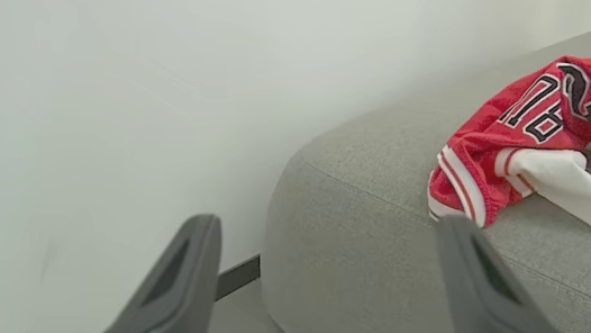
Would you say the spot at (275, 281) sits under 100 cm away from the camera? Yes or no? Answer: yes
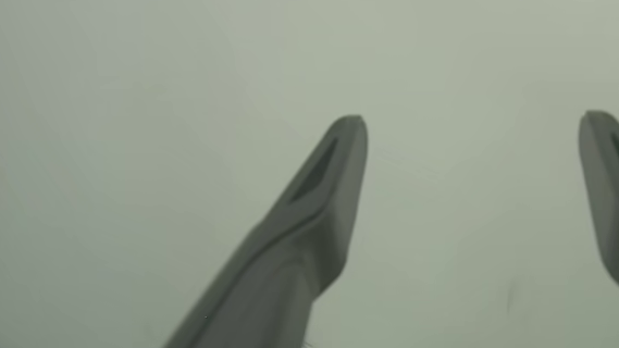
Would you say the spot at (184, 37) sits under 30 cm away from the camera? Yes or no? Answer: no
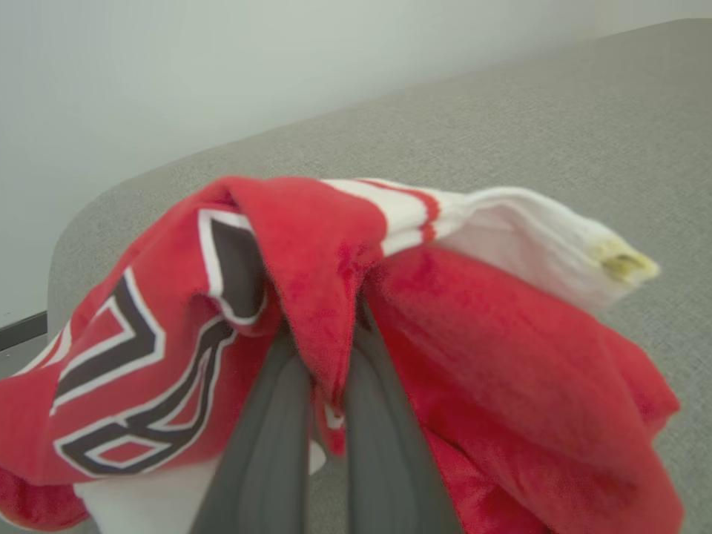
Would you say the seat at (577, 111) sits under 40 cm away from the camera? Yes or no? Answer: yes
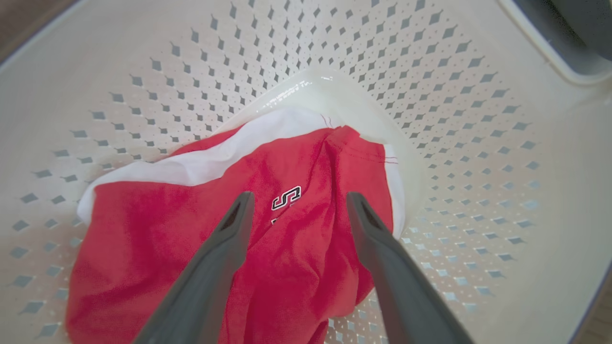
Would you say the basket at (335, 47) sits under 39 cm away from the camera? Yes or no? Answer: yes
